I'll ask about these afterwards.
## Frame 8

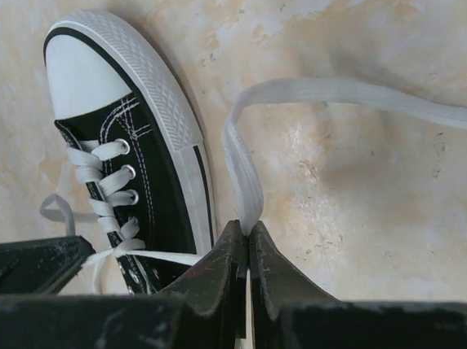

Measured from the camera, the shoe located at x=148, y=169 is 0.199 m away.
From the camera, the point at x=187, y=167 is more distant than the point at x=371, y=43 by 0.055 m.
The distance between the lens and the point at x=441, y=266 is 0.146 m.
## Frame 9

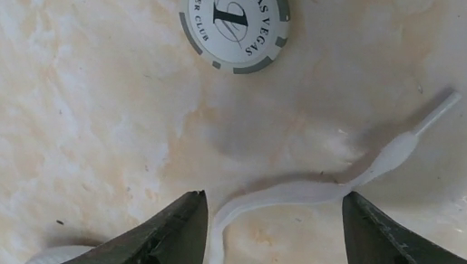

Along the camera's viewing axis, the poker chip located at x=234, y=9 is 0.129 m out.
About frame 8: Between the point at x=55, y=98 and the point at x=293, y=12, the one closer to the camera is the point at x=293, y=12.
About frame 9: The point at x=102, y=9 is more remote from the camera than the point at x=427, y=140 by 0.039 m.
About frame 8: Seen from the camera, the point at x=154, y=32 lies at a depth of 0.207 m.
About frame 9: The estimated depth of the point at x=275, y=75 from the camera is 0.137 m.
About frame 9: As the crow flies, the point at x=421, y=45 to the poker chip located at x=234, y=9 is 0.059 m.
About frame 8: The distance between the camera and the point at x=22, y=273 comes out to 0.194 m.
